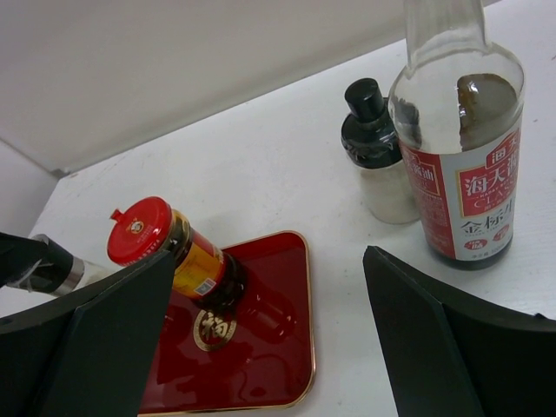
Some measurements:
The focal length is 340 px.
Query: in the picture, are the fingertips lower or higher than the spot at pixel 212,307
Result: Higher
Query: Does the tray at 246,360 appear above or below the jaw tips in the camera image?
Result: Below
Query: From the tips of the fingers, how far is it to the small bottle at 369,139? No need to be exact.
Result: Approx. 6 in
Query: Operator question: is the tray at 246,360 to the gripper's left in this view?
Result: Yep
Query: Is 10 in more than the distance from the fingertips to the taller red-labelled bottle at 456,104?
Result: Yep
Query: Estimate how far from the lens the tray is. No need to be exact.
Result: Approx. 13 in
